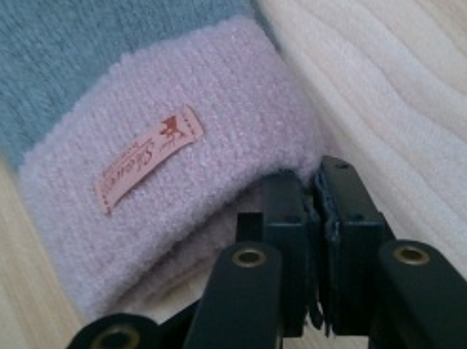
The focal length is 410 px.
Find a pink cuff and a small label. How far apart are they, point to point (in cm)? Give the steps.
Pink cuff: pixel (126, 253), depth ≈ 9.5 cm
Small label: pixel (179, 129), depth ≈ 10.2 cm
Offset across the image ≈ 3.1 cm
Depth offset = 10.2 − 9.5 = 0.7 cm
Straight-line distance = √(offset across the image² + depth offset²) = √(3.1² + 0.7²) = 3.2 cm
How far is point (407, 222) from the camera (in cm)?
12.8
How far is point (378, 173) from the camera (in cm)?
13.3
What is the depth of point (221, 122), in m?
0.100
